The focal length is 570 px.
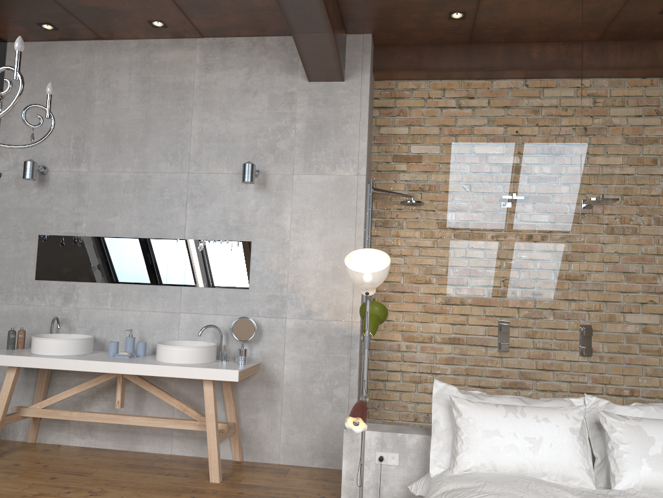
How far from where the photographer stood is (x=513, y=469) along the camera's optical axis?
9.61 ft

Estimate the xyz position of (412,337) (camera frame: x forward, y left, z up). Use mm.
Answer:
(3683, -517, -567)

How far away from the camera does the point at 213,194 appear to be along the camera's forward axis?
461cm

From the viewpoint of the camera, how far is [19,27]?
470cm

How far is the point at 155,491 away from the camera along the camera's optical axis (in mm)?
3675

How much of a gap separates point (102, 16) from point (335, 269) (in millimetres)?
2652

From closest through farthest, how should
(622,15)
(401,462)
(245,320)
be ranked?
(401,462)
(622,15)
(245,320)

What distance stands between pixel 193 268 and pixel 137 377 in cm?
92

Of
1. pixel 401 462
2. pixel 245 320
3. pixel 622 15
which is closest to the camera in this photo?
pixel 401 462

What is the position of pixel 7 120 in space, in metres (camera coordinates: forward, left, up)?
(4.94, 2.79, 1.11)

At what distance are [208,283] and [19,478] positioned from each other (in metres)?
1.82

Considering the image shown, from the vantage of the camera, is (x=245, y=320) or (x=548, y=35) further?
(x=245, y=320)

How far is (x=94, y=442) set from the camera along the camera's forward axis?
15.1 ft

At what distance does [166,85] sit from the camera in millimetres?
4751

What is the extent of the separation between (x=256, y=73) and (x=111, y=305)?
2.22 metres

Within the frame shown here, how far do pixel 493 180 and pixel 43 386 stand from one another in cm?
381

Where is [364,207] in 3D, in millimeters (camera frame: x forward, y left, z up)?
(3793, -220, 272)

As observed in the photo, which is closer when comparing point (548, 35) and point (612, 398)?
point (612, 398)

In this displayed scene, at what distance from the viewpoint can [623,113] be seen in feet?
11.8

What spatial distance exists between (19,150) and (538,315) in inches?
171

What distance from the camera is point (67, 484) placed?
3734 millimetres

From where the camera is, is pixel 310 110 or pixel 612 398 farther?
pixel 310 110

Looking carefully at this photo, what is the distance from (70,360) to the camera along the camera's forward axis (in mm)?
4072
